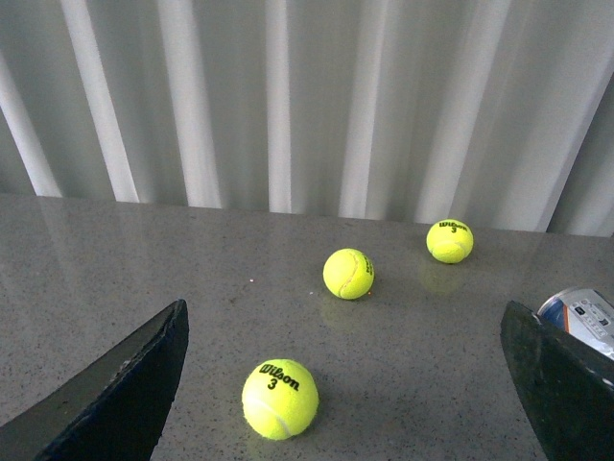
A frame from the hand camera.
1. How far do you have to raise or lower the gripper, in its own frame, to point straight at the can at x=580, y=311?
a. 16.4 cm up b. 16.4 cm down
b
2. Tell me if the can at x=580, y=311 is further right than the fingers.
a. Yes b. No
a
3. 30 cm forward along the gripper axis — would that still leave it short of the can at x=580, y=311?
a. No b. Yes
a
